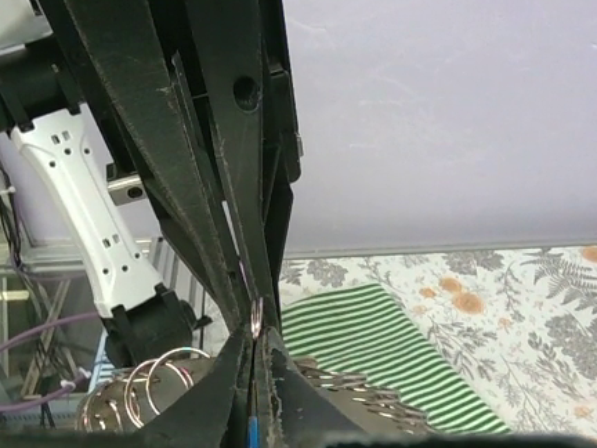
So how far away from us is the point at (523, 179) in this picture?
Its depth is about 859 mm.

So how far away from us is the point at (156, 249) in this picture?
Its depth is about 827 mm.

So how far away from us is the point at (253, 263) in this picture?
Its depth is about 163 mm.

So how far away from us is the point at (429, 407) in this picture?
Its depth is about 590 mm.

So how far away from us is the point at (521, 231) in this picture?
Its depth is about 916 mm.

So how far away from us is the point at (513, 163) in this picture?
Its depth is about 841 mm.

